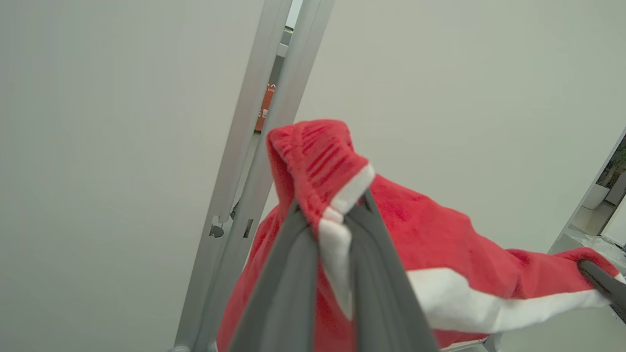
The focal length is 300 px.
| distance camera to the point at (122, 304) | 46.0 cm. |
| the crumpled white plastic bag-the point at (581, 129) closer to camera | No crumpled white plastic bag in view. |
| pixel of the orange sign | (265, 108) |
